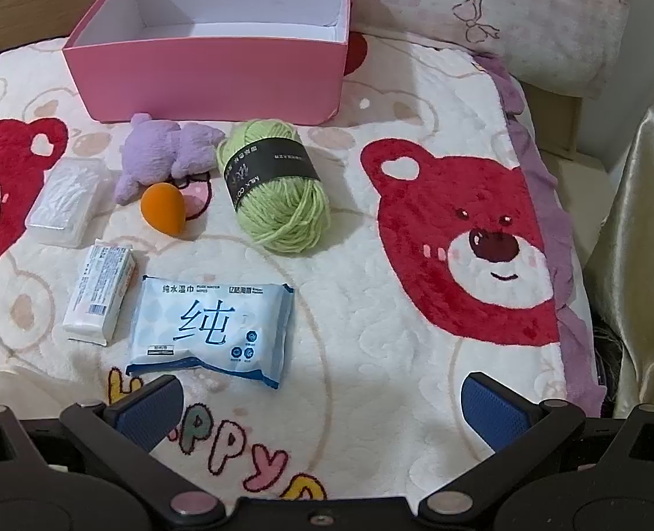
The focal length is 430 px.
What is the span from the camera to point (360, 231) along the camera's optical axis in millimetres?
366

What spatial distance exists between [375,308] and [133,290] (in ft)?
0.635

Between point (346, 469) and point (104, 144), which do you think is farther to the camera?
point (104, 144)

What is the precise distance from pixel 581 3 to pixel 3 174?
752 mm

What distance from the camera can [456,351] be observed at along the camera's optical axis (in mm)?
321

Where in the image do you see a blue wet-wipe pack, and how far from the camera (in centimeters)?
(215,325), 29.9 centimeters

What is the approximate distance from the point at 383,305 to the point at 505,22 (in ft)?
1.450

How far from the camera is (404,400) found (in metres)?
0.298

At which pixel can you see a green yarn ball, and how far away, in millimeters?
(274, 188), 310 millimeters

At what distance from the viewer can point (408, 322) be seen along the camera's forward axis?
1.075ft

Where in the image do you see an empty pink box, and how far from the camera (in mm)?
(208, 77), 385 mm

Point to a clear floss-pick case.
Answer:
[65, 200]

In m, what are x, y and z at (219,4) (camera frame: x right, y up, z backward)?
(-0.138, 0.345, -0.486)

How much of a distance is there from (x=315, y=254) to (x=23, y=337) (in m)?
0.257

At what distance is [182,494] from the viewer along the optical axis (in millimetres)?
58

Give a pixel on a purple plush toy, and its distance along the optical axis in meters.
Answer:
(163,147), 0.365 meters

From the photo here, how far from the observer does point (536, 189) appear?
1.345 feet

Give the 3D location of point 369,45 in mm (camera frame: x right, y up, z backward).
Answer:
(55, 285, -509)

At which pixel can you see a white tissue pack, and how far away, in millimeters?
(99,293), 303 millimeters

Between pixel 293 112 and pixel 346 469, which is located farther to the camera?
pixel 293 112

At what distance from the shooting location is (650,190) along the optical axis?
536 millimetres

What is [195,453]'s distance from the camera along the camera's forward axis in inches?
10.50

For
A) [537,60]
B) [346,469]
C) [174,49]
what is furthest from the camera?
[537,60]
